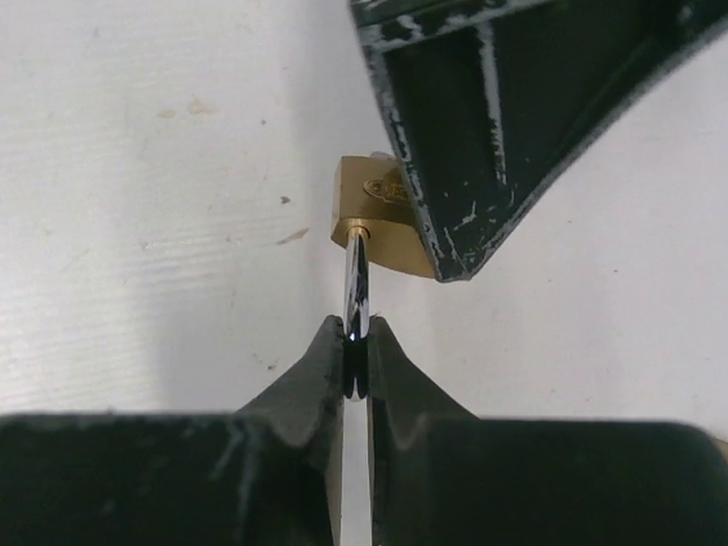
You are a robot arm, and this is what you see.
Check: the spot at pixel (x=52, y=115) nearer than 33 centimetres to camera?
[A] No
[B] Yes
B
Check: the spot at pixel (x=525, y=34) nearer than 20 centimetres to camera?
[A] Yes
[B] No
A
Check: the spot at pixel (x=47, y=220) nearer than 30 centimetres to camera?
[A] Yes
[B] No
A
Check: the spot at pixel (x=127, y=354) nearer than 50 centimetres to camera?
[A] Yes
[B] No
A
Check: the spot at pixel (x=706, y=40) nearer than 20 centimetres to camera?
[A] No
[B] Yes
B
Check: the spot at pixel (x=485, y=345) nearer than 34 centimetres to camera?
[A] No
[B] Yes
B
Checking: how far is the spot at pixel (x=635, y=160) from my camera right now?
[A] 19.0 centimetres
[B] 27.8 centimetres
B
